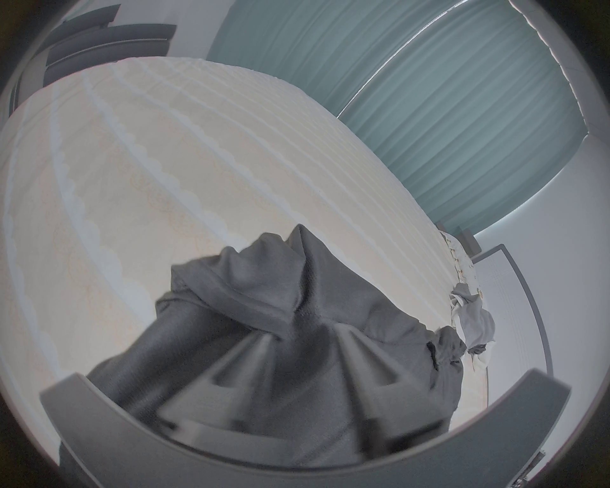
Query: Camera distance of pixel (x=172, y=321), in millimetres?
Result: 63mm
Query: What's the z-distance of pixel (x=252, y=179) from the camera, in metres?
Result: 0.168m
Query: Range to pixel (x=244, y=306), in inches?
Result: 3.2in
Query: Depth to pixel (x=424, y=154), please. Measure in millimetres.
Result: 1048mm
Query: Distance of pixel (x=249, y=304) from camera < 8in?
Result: yes
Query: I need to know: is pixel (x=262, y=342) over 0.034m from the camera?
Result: yes
